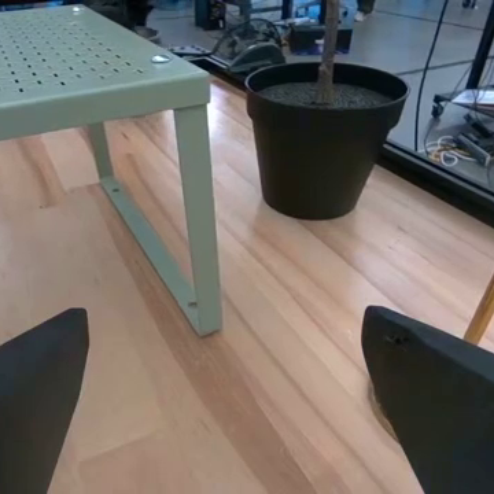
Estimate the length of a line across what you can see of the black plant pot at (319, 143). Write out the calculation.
True size ~ 9.3 cm
Edges: (255, 141), (384, 141)
Size in pixels = 384 - 255 = 129 px
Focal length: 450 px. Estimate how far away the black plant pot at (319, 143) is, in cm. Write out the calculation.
Distance = focal length * true size / size in pixels = 450 * 9.3 / 129 = 32.4 cm
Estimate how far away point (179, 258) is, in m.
0.327
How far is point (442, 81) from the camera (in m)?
3.354
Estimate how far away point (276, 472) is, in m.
0.197
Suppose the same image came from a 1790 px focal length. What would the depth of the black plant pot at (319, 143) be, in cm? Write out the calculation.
Distance = focal length * true size / size in pixels = 1790 * 9.3 / 129 = 129.0 cm
